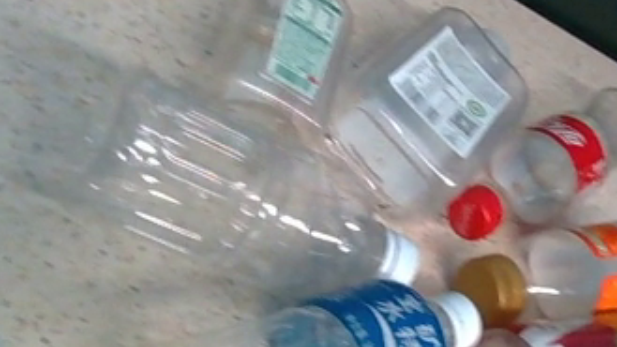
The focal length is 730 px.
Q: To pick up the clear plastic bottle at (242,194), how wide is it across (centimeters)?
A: 6.9 cm
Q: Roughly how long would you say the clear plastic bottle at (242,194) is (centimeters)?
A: 17.1 cm
